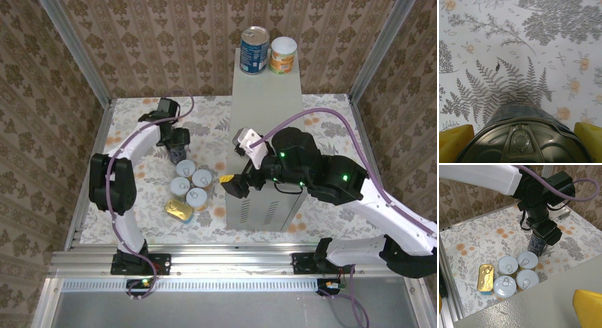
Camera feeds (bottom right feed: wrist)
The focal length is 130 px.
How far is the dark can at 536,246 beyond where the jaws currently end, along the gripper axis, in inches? 14.8in
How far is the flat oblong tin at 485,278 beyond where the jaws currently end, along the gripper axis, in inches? 11.7in
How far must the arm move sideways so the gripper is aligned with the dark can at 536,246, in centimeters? 11.7cm to the right
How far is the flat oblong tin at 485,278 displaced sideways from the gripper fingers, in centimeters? 6.6cm to the left
